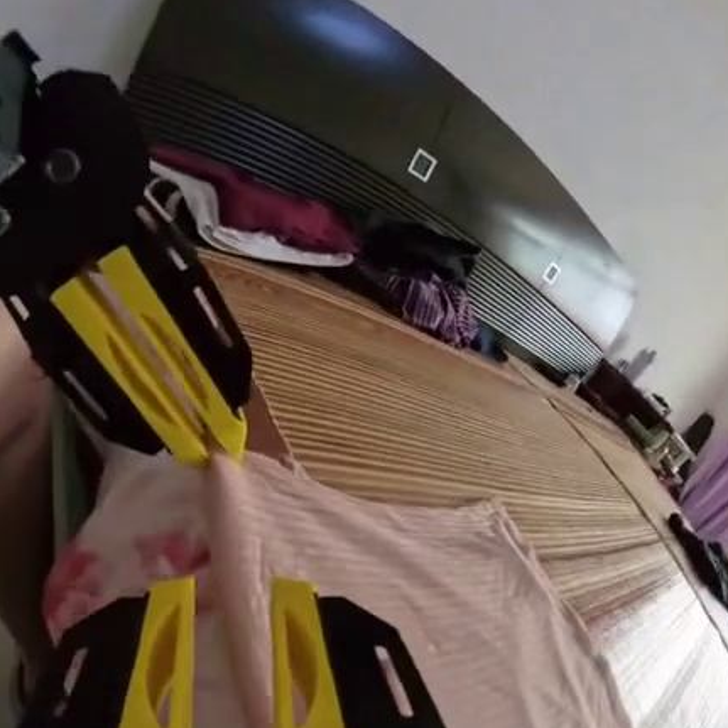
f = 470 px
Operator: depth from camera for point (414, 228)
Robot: approx. 134.2 centimetres
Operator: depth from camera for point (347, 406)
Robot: approx. 56.8 centimetres
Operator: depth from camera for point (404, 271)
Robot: approx. 122.8 centimetres
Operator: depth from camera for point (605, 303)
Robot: approx. 243.3 centimetres
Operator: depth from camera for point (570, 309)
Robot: approx. 228.5 centimetres
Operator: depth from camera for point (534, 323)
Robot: approx. 218.8 centimetres
